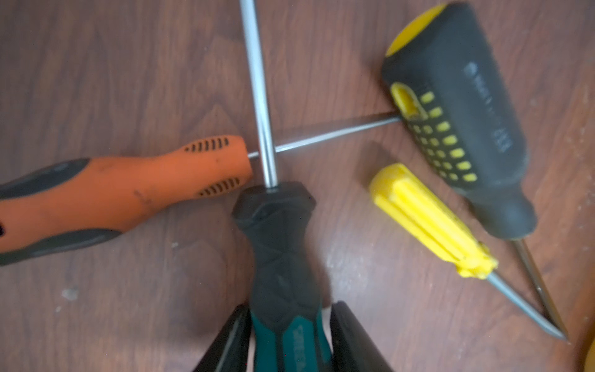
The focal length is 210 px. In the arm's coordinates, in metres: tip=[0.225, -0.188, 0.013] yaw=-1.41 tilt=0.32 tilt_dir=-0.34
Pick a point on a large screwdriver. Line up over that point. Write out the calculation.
Large screwdriver: at (73, 204)
Spot straight below the gripper: (293, 310)
Gap right in the image ~ -0.064 m
Gap up in the image ~ 0.054 m
Image right, in the arm's axes = (cos(yaw), sin(yaw)) = (cos(-1.41), sin(-1.41)) = (0.160, -0.987)
Image up, in the arm's axes = (-sin(yaw), cos(yaw)) = (0.987, 0.160)
Move = gap right * image right + gap up * image up = -0.064 * (0.160, -0.987) + 0.054 * (0.987, 0.160) = (0.043, 0.072) m
Target = tip + move = (0.225, -0.188) + (0.043, 0.072) = (0.268, -0.116) m
Length of the move = sqrt(0.043**2 + 0.072**2) = 0.084 m
Lined up before moving (within 0.02 m)? 0.084 >= 0.02, so no
